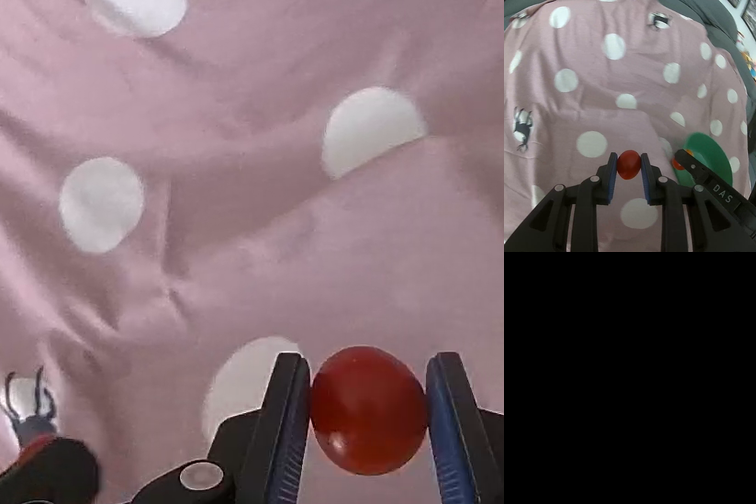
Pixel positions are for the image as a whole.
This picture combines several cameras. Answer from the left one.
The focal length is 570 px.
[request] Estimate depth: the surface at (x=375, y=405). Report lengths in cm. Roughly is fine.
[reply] It's about 11 cm away.
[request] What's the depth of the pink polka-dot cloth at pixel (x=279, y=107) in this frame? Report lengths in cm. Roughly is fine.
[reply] Its depth is about 36 cm.
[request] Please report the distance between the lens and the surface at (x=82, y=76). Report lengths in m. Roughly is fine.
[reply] 0.37 m.
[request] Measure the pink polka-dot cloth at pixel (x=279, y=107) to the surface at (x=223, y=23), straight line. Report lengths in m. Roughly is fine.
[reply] Around 0.07 m, point to point.
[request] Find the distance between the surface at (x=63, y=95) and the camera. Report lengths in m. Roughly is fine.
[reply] I'd say 0.38 m.
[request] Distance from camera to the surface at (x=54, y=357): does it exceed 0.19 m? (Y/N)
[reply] Y
